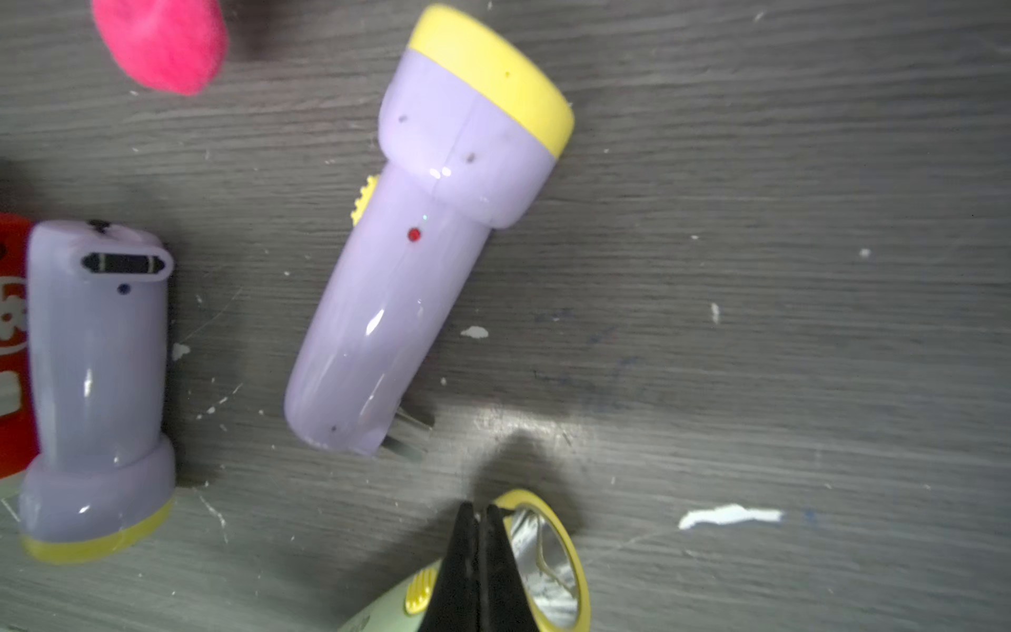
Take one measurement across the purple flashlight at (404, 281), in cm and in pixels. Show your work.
Actual size ≈ 11.6 cm
Edge pixels: (332, 449), (509, 43)
Apparent size = √((509 − 332)² + (449 − 43)²) = 443 px
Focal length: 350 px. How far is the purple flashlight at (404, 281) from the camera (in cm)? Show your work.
Depth = focal length × actual size / apparent size = 350 × 11.6 / 443 = 9.2 cm
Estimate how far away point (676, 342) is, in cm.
11.6
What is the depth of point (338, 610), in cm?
17.1
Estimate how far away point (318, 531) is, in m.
0.163
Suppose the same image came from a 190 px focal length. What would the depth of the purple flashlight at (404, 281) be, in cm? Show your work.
Depth = focal length × actual size / apparent size = 190 × 11.6 / 443 = 5.0 cm
